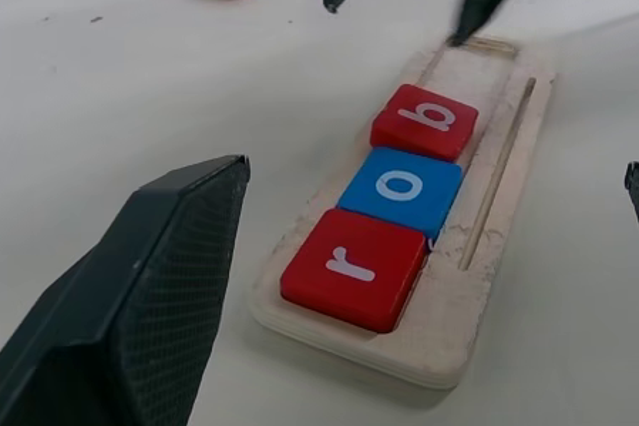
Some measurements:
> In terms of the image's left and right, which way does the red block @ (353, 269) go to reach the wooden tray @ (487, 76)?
right
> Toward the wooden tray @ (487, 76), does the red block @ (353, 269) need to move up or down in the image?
up
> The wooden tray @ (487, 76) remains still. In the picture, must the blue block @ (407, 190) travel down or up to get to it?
up
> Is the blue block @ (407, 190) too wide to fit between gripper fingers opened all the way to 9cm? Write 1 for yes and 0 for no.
0
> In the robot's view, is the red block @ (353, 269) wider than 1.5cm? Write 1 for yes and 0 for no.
1
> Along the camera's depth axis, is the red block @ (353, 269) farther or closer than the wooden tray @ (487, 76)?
closer
